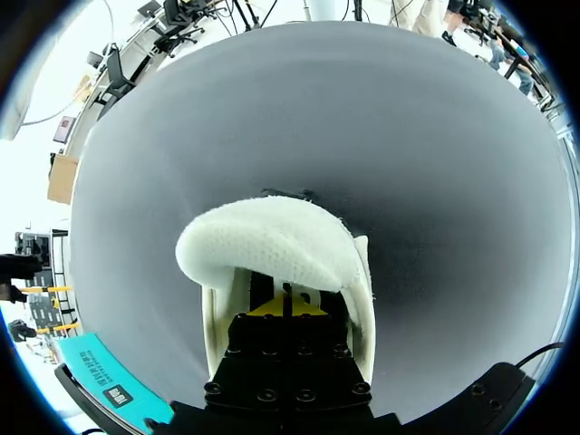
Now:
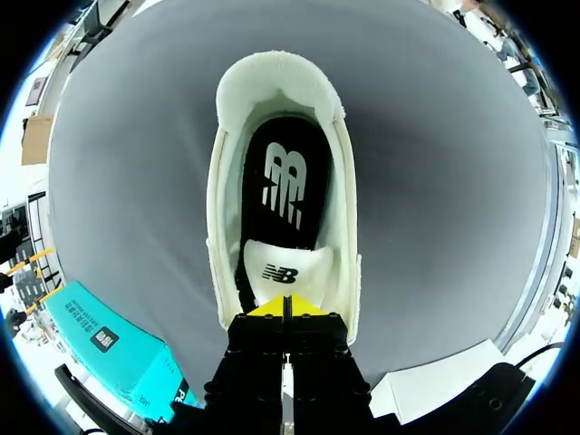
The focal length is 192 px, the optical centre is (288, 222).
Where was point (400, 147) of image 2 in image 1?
[430, 235]
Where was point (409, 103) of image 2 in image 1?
[436, 175]
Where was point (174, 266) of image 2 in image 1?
[190, 358]
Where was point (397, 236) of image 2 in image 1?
[427, 333]
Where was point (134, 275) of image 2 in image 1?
[151, 353]
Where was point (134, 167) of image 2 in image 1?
[146, 256]
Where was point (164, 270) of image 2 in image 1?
[180, 359]
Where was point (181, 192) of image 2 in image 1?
[193, 294]
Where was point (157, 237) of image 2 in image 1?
[172, 330]
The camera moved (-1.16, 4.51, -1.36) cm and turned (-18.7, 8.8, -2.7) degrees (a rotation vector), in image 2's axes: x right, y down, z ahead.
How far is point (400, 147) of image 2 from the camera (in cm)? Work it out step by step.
In image 1: (430, 235)
Lens distortion: too large to triangulate
Depth by eye ≈ 15.3 cm
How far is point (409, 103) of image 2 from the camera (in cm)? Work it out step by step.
In image 1: (436, 175)
Lens distortion: too large to triangulate
Depth by eye ≈ 14.1 cm
